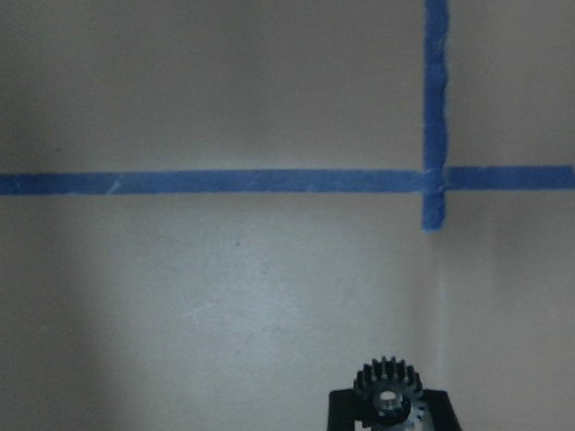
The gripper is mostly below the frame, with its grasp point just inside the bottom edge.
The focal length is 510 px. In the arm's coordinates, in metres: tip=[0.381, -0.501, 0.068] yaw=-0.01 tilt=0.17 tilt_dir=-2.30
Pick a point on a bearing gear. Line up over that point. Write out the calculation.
Bearing gear: at (388, 388)
Where the gripper would land: (387, 422)
Offset right in the image ≈ 0.001 m
Offset up in the image ≈ 0.016 m
Image right, in the arm's axes = (cos(yaw), sin(yaw)) = (cos(-0.01), sin(-0.01)) = (1.000, -0.010)
Image up, in the arm's axes = (-sin(yaw), cos(yaw)) = (0.010, 1.000)
Move = offset right * image right + offset up * image up = 0.001 * (1.000, -0.010) + 0.016 * (0.010, 1.000) = (0.001, 0.016) m
Target = tip + move = (0.381, -0.501) + (0.001, 0.016) = (0.382, -0.485) m
Distance to move = sqrt(0.001^2 + 0.016^2) = 0.016 m
Lined up to begin with (within 0.02 m)? 0.016 < 0.02, so yes
